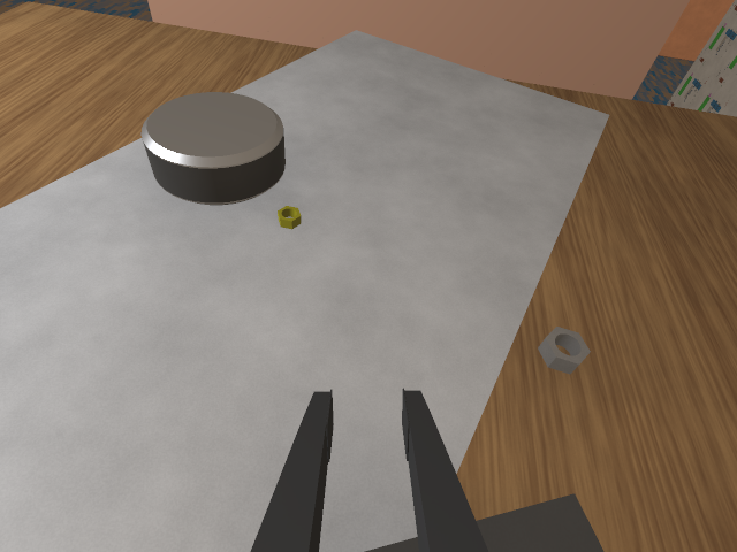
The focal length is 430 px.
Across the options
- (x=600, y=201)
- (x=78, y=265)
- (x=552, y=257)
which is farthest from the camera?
(x=600, y=201)

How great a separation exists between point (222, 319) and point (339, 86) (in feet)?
0.873

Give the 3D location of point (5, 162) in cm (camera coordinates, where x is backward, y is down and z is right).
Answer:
(-27.3, -7.3, -23.3)

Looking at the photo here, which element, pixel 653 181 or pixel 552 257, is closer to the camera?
pixel 552 257

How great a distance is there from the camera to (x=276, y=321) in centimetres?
21.4

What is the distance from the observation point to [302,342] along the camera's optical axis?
0.682 ft

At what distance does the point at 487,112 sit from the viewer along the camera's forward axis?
0.385 m

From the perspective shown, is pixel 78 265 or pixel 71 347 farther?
pixel 78 265

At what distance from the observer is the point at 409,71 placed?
0.424m

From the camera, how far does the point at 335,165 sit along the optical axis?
308 millimetres

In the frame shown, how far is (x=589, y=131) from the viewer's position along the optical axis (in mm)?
380

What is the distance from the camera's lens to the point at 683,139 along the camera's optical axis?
15.32 inches

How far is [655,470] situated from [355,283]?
16.3 centimetres

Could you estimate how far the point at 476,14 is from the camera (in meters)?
0.611

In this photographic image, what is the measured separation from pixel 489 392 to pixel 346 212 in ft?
0.463

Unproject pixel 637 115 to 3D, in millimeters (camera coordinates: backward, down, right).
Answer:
(-412, -156, 260)

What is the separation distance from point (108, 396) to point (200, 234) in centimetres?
10.2
